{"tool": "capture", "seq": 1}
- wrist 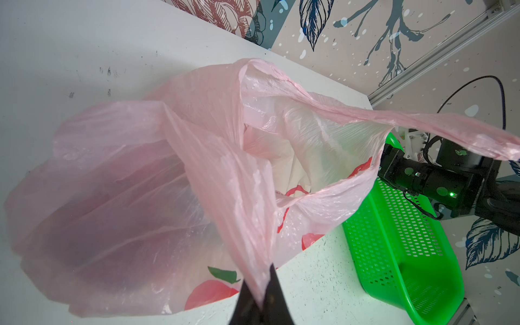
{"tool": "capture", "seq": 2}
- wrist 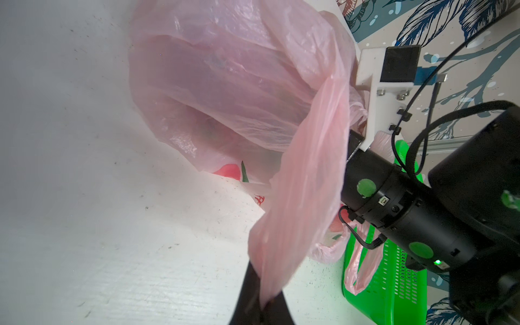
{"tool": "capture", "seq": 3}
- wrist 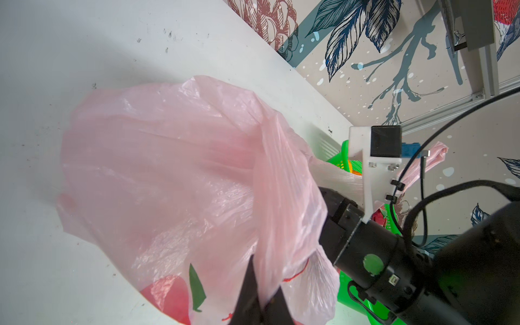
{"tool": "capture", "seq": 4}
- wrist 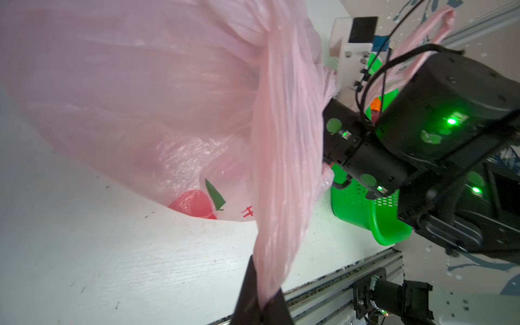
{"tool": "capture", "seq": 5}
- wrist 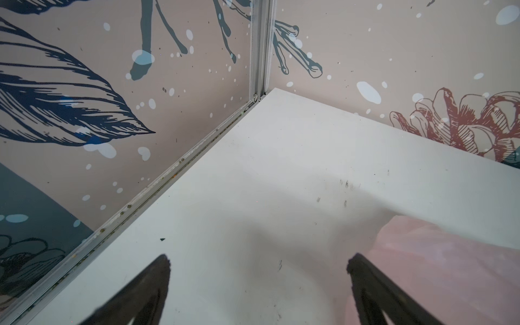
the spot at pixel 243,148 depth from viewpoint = 13.3 inches
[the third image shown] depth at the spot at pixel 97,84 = 9.0 inches
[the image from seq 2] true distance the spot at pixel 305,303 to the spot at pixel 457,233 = 9.9 inches
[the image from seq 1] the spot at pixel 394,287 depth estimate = 12.0 inches
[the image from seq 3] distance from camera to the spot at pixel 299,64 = 24.5 inches
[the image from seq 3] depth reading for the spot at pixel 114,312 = 7.1 inches
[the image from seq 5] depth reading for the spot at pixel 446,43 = 12.6 inches
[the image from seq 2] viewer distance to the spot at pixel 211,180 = 8.3 inches
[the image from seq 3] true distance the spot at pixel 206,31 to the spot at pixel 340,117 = 23.5 inches
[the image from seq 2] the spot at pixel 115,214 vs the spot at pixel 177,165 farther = the spot at pixel 177,165
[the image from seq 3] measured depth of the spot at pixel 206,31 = 15.4 inches
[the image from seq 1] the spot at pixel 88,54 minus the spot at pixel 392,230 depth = -8.7 inches
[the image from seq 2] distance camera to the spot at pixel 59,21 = 5.5 inches
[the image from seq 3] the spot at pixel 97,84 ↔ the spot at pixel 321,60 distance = 23.7 inches
